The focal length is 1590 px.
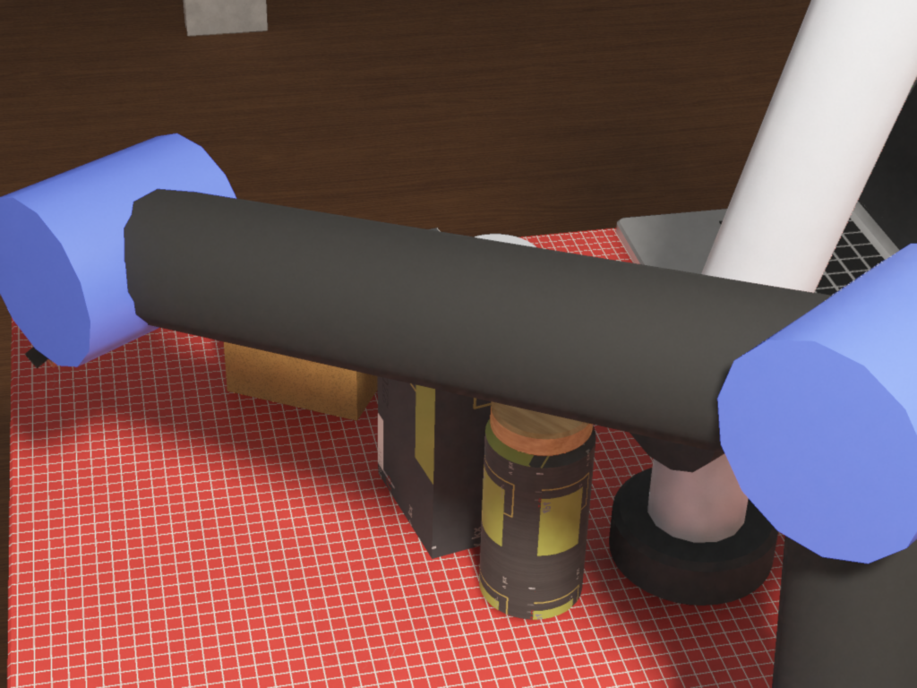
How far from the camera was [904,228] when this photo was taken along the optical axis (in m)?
1.271

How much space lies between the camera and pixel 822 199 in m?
0.787

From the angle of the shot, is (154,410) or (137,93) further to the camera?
(137,93)

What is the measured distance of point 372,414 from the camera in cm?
110.9

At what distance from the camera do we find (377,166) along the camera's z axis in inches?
129.81

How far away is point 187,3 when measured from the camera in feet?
12.345

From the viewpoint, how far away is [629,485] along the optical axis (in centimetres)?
99.7

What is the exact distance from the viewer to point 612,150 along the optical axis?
11.095 ft

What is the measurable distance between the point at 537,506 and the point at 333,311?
26.2cm

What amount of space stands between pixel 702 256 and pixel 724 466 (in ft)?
1.246

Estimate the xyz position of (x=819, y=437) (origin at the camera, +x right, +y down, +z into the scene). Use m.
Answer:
(0.125, 0.032, 0.549)

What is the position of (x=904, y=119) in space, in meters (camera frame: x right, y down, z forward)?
(0.366, -0.184, 1.301)

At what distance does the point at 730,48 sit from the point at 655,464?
303.1 centimetres

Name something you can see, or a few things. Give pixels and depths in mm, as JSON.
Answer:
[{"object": "jar", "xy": [535, 511], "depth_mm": 890}]

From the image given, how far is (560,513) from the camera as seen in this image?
0.894 meters

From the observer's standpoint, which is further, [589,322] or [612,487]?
[612,487]

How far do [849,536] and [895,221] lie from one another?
2.539ft

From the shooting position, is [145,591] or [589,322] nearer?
[589,322]
